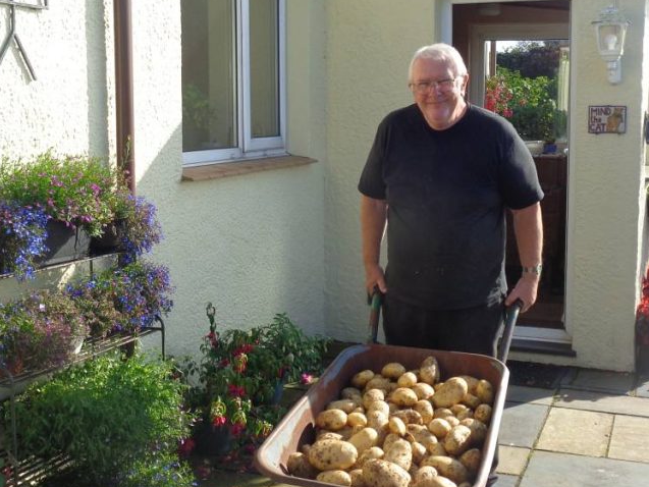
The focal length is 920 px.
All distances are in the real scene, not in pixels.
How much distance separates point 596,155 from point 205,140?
2529 millimetres

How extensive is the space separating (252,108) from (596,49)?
2258 millimetres

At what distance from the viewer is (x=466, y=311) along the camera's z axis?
3825mm

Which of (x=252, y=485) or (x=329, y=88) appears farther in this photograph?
(x=329, y=88)

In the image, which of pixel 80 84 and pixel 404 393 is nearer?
pixel 404 393

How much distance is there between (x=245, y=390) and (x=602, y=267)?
2.72 m

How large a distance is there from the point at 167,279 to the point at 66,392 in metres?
0.86

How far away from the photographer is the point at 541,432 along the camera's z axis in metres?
5.05

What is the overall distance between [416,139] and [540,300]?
438cm

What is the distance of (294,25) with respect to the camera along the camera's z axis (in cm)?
632

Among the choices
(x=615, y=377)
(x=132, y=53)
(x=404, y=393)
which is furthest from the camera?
(x=615, y=377)

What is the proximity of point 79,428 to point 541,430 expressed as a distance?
2.66 m

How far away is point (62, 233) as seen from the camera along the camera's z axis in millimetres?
3638

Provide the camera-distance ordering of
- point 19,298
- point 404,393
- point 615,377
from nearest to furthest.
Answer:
point 404,393
point 19,298
point 615,377

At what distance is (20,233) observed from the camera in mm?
3308

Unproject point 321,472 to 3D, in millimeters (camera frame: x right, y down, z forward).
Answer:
(-8, 685, 2783)

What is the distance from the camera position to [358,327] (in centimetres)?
678

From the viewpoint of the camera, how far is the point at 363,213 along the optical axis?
4103mm

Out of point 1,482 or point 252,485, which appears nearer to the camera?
point 1,482

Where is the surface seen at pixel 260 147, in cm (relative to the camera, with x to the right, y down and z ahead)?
(-42, -63, 610)

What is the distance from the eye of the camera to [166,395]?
3.80 m

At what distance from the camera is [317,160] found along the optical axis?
6450 millimetres

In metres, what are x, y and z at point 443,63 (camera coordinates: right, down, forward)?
(0.46, -0.69, 3.52)
